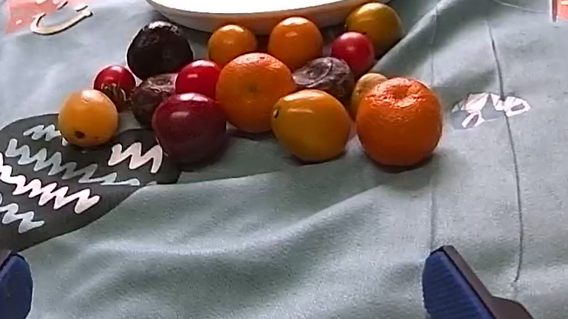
1. Would pushing the yellow fruit located at 309,121 to the left, as seen from the camera, move it toward the orange located at 398,121?
no
2. Is the orange located at 398,121 the wrong answer to 'which is more to the left in this image, the orange located at 398,121 or the yellow fruit located at 309,121?'
yes
